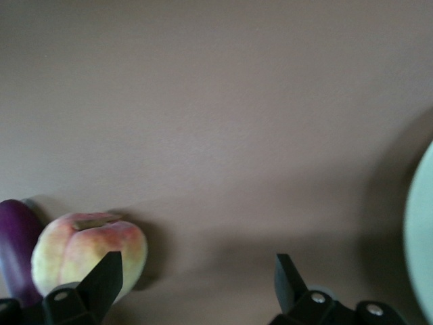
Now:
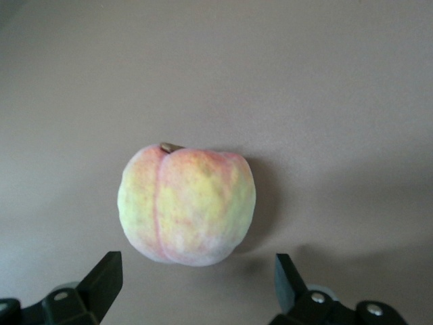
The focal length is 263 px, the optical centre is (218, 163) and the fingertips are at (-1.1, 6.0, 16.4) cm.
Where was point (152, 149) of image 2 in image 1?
[65, 226]
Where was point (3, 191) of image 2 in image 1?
out of view
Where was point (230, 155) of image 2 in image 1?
[126, 233]
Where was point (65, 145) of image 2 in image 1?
out of view
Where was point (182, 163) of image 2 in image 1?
[84, 245]
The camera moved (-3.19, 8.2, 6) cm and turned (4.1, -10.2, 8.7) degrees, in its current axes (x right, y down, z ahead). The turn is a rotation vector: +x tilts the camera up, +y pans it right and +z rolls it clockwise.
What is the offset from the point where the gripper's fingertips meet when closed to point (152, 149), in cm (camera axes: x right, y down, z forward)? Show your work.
In image 1: (65, 226)
Lens distortion: small
With the camera's turn undone = (65, 226) rotated by (-4.1, 10.2, -8.7) degrees = (131, 258)
Parallax in y = 258 - 149 = 109 px
Pixels from centre = 258 - 163 = 95 px
Depth = (focal length · move down - pixels from centre · move ahead) / parallax = (263 · 8.2 - 95 · 6) / 109 = (2156.6 - 570) / 109 = 1586.6 / 109 = 14.6 cm
Right of the camera = (x - centre x) · depth / focal length = (152 - 218) · 14.6 / 263 = -3.7 cm
Down from the camera = (y - centre y) · depth / focal length = (149 - 163) · 14.6 / 263 = -0.8 cm
Offset = (right, down, depth) - fingertips = (-3.7, -0.8, 14.6) - (-1.1, 6.0, 16.4) = (-2.6, -6.8, -1.8) cm
Between the fingers? no
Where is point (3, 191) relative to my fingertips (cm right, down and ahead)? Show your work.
In image 1: out of view, so can't triangulate
Depth ≈ 29.3 cm
Right of the camera ≈ -24.3 cm
Down from the camera ≈ 3.1 cm
Offset = (right, down, depth) - fingertips = (-24.3, 3.1, 29.3) - (-1.1, 6.0, 16.4) = (-23.2, -2.9, 12.9) cm
Between the fingers? no
